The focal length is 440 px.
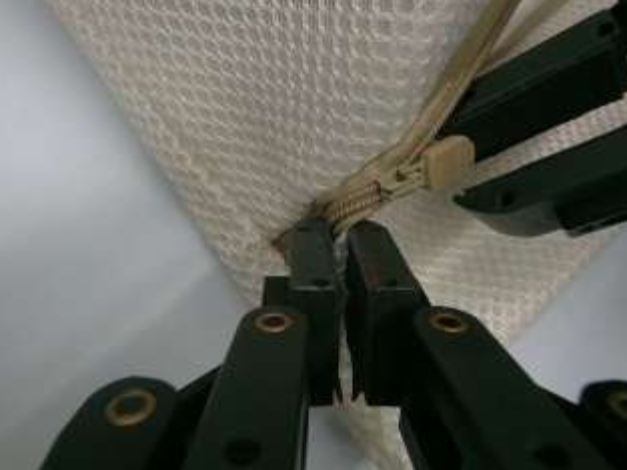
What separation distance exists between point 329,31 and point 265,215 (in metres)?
0.043

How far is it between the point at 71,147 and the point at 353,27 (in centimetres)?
9.0

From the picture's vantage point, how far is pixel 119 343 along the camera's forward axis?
11.5 cm

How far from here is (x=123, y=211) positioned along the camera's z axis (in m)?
0.125

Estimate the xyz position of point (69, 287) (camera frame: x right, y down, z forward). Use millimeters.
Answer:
(-67, 14, 116)

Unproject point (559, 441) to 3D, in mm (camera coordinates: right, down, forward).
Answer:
(27, 22, 48)

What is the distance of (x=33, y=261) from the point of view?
116mm

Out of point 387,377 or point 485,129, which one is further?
point 485,129

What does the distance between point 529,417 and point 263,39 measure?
0.312ft

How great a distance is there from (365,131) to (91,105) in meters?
0.091

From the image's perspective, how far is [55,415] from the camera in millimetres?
107

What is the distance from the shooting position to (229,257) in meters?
0.110

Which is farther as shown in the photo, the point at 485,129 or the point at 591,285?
the point at 591,285

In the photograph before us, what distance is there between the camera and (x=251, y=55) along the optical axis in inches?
4.25

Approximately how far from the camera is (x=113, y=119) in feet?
0.436

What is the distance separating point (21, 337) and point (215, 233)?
5.9cm

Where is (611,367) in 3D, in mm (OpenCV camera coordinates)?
(98, 44, 147)

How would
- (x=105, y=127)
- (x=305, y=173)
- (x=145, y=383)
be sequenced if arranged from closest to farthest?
(x=145, y=383), (x=305, y=173), (x=105, y=127)

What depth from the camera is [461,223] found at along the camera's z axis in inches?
5.47

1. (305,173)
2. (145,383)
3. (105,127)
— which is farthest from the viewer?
(105,127)

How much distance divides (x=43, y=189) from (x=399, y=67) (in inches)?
4.07

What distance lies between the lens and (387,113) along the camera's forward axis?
0.328 ft

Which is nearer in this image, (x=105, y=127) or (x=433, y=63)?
(x=433, y=63)
